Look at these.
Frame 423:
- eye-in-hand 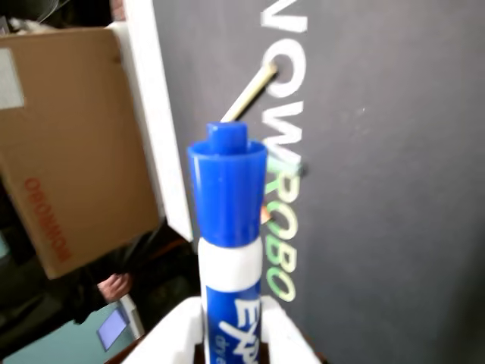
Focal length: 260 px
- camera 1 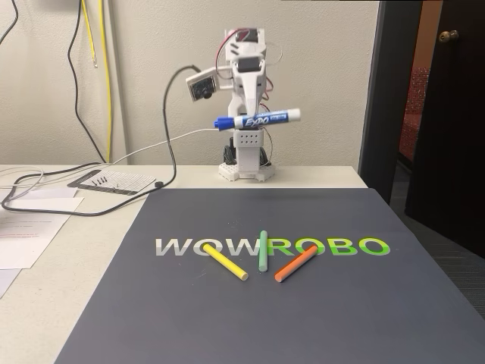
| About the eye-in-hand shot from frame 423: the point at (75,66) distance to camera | 41.0 cm |
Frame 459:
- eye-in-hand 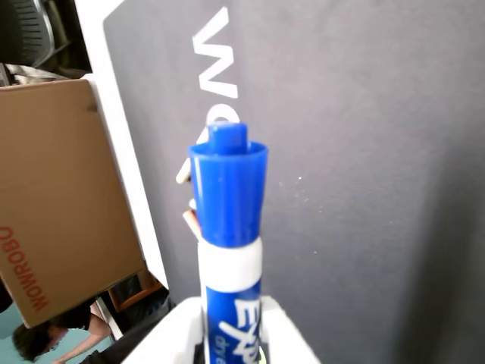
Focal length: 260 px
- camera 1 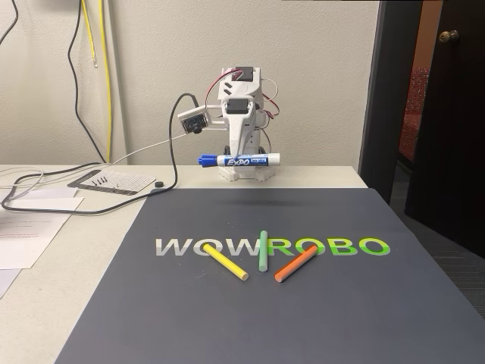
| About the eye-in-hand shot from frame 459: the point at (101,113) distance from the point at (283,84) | 42.6 cm |
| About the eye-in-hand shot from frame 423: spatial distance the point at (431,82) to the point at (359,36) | 4.8 cm |
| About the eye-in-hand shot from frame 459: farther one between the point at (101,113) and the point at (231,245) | The point at (101,113) |
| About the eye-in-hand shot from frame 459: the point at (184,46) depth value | 19.4 cm |
